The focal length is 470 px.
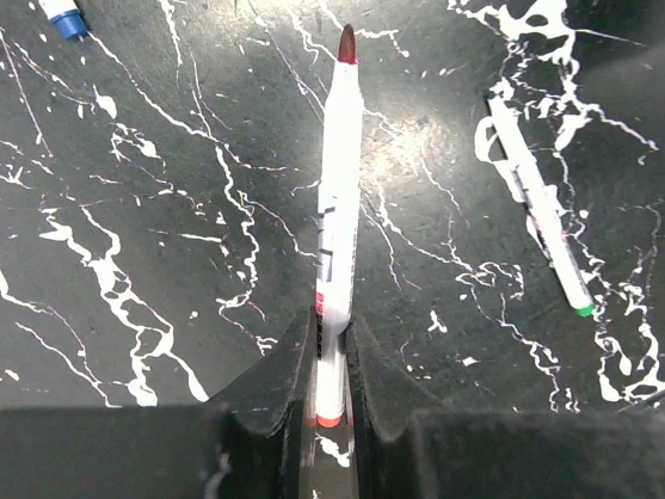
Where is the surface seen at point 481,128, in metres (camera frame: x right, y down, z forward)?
(0.066, -0.054, 0.208)

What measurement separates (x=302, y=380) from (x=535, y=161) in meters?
0.174

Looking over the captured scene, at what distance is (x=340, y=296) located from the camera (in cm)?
12.8

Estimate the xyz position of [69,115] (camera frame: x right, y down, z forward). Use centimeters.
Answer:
(-10.5, -5.4, 18.9)

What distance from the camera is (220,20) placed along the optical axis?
181 millimetres

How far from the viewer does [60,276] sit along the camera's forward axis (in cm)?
21.6

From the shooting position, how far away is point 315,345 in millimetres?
116

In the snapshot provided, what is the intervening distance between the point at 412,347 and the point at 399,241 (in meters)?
0.064

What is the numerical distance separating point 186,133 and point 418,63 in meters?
0.100

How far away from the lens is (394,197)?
217 mm

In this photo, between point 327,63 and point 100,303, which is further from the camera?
point 100,303

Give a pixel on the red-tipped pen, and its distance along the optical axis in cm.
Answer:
[337, 210], 11.4 cm

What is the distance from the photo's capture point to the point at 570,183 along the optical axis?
22.3cm

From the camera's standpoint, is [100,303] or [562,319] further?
[562,319]

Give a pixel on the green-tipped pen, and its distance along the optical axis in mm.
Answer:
(537, 204), 217 mm

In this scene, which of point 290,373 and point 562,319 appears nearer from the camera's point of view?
point 290,373

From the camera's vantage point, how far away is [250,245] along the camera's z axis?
219 millimetres

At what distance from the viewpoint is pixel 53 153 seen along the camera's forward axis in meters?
0.194

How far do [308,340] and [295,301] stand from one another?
0.120 m
